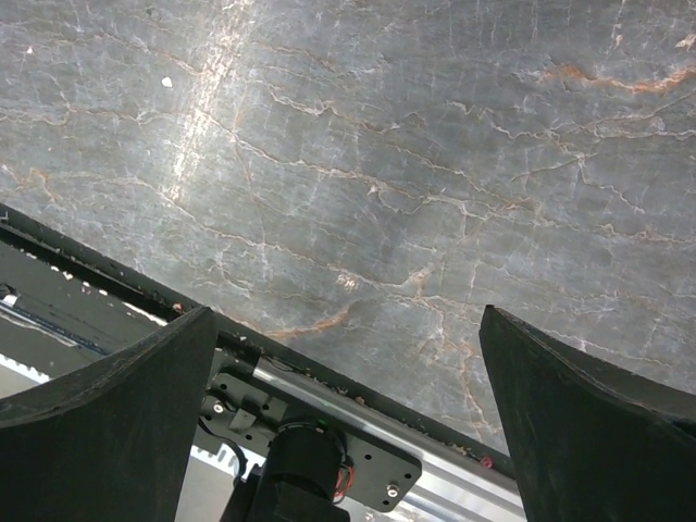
Estimate depth: the point at x=339, y=28.
Answer:
293 millimetres
Depth reading at the point at x=516, y=387?
Answer:
118 millimetres
Please estimate how far the point at x=516, y=387 lies from the point at x=638, y=119.
Answer:
253 millimetres
Farther one, the point at x=48, y=40 or the point at x=353, y=429?
Answer:
The point at x=353, y=429
Say the depth of the point at x=638, y=119.
Answer:
290 millimetres
Tell me how far into the scene the point at x=511, y=227 sits, measured from the camera.
Answer:
327 millimetres
What's the spatial distance between the point at x=339, y=28 and the point at x=48, y=40?
Answer:
201 millimetres
Any idea how far the point at x=353, y=429 is from the point at x=511, y=227?
Answer:
218 millimetres
